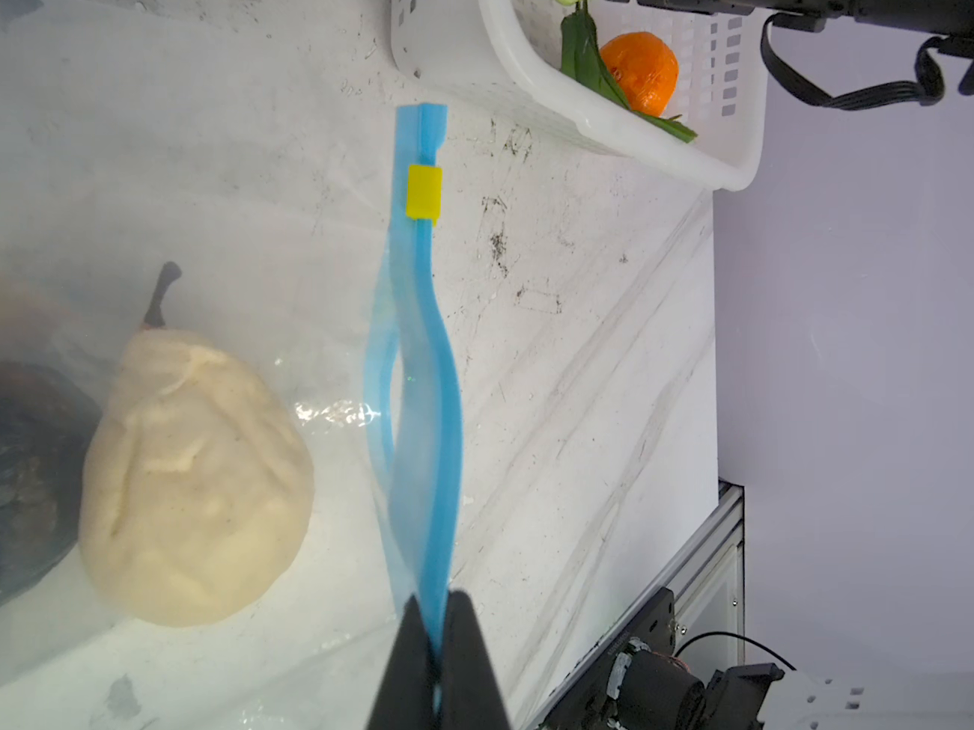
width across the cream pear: 63 mm
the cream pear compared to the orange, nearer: the cream pear
